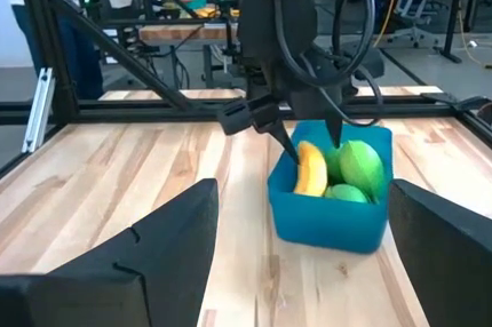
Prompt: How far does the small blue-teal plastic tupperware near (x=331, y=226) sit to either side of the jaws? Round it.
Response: Right by 4 cm

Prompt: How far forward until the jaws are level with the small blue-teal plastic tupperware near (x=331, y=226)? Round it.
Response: 21 cm

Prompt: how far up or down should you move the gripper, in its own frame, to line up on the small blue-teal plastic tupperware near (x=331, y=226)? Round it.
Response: Down by 16 cm

